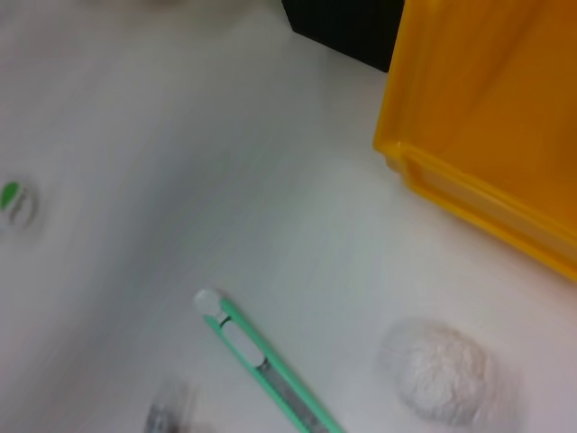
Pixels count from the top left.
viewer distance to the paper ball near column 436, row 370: 0.248 m.
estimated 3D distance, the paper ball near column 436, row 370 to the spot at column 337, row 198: 0.106 m.
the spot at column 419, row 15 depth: 0.201 m.
